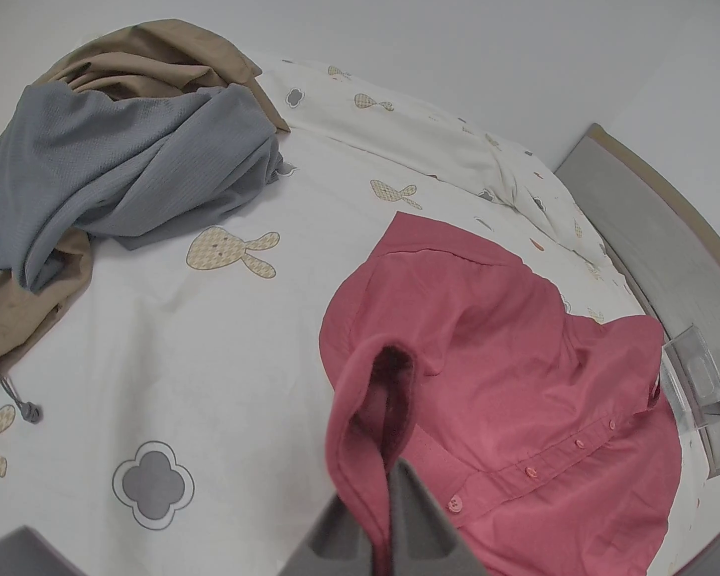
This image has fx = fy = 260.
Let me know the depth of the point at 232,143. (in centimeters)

20 cm from the camera.

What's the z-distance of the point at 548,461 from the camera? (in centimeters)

Roughly 15 cm from the viewpoint.

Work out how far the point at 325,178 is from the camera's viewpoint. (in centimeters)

35 cm from the camera.

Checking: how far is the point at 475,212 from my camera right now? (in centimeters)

The depth is 45 cm.

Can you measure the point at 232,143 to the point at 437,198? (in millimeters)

approx 329 mm

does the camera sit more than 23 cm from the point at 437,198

yes

